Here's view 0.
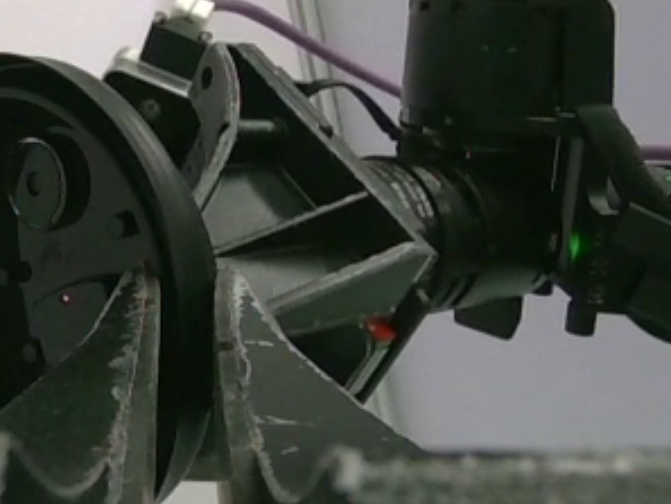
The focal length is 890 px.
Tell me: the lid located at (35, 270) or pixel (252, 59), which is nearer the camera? That's the lid located at (35, 270).
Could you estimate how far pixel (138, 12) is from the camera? Pixel (138, 12) sits about 32.9 inches away.
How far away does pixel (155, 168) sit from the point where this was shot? About 5.7 inches.
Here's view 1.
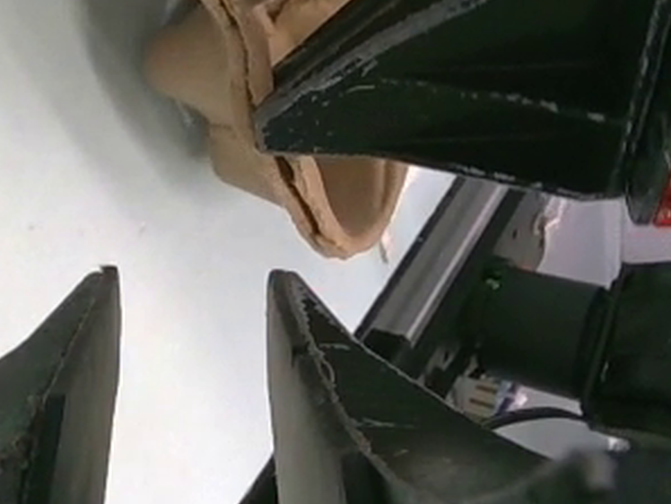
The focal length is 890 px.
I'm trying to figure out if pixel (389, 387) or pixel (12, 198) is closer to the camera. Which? Closer: pixel (389, 387)
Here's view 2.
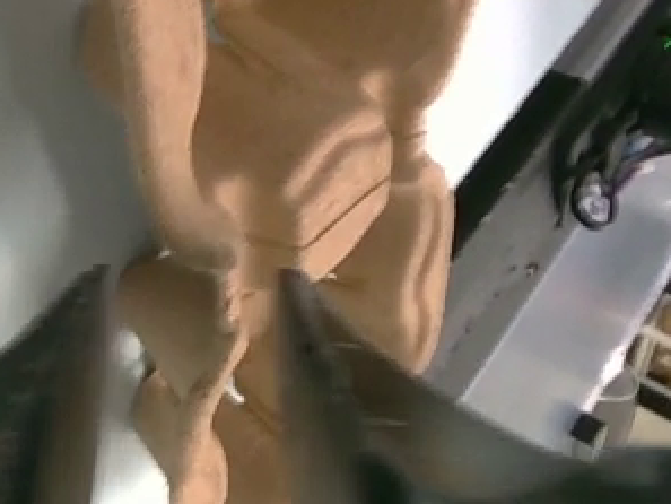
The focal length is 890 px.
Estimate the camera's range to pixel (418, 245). Looks like 9.1 inches.
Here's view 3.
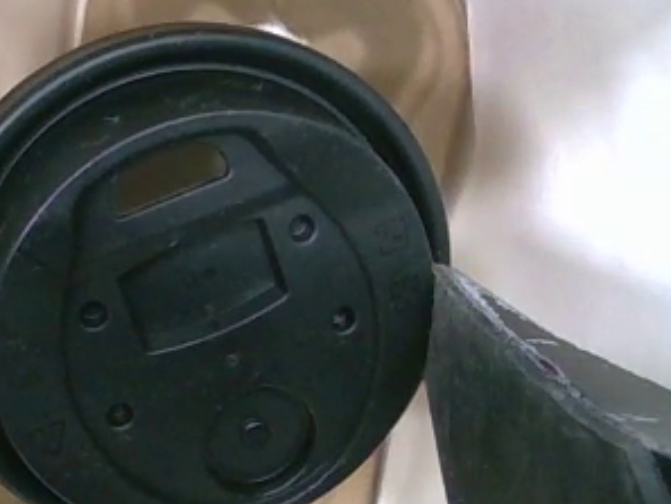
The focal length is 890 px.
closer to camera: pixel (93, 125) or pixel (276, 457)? Pixel (93, 125) is nearer the lens.
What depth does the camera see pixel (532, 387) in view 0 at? 39.6 inches, roughly.
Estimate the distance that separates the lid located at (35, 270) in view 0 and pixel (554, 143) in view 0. About 8.7 inches.
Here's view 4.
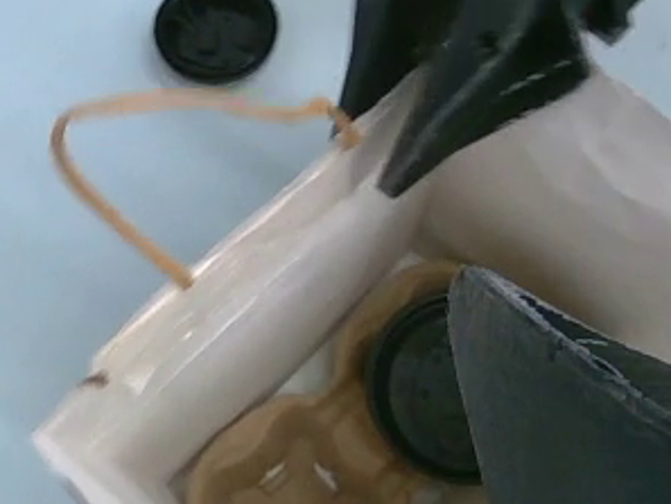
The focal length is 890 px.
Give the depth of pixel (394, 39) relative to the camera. It's 12.3 inches away.
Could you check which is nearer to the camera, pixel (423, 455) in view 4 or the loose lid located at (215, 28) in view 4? Going with pixel (423, 455) in view 4.
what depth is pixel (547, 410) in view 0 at Estimated at 39.5 inches.
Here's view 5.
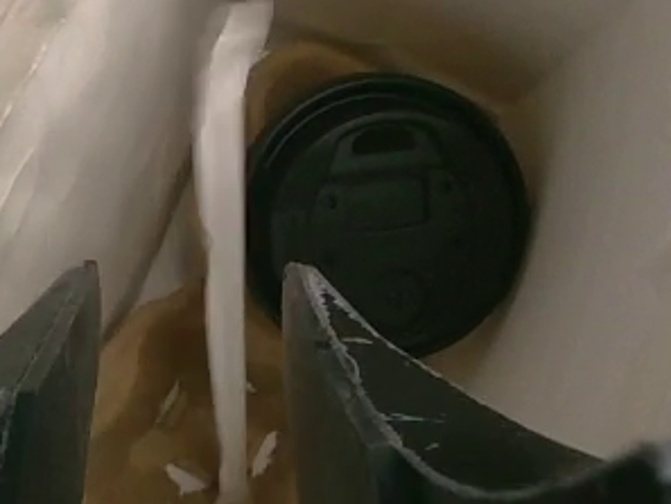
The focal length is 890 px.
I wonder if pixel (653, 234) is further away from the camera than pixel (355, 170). No
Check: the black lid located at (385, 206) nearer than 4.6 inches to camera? No
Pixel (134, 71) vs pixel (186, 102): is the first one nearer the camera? Yes
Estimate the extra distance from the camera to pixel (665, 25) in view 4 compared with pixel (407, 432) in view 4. I'd say 8.1 inches.
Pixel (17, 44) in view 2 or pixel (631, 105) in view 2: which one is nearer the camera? pixel (17, 44) in view 2
